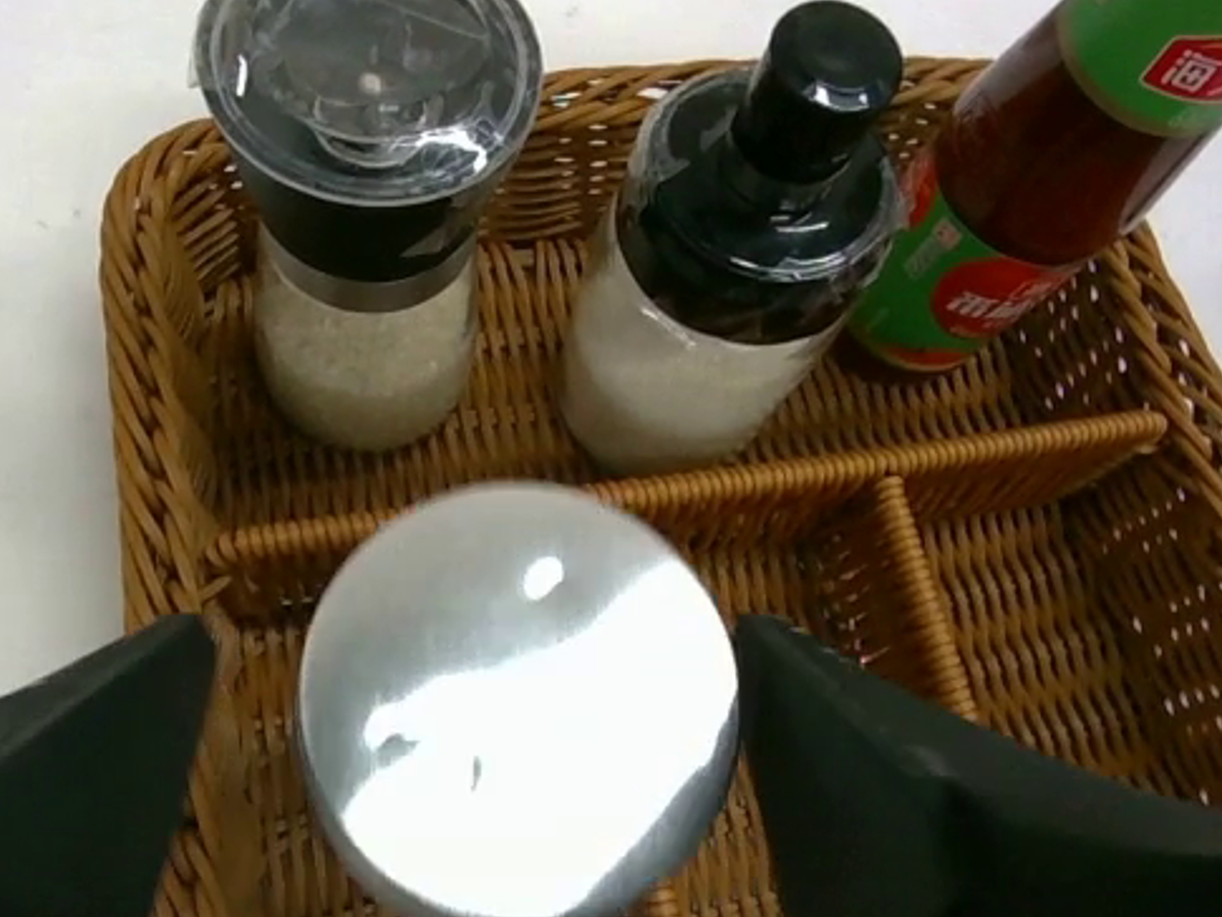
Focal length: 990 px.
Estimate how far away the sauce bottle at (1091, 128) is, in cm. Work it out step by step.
Physical span: about 4.6 cm
Edges: (1007, 54), (1162, 191)
Span in the image = sqrt((1162 - 1007)^2 + (191 - 54)^2) = 207 px
Depth = focal length * physical span / span in the image = 990 * 4.6 / 207 = 22.0 cm
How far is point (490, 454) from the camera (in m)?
0.298
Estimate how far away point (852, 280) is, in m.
0.206
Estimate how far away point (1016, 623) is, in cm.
29.7
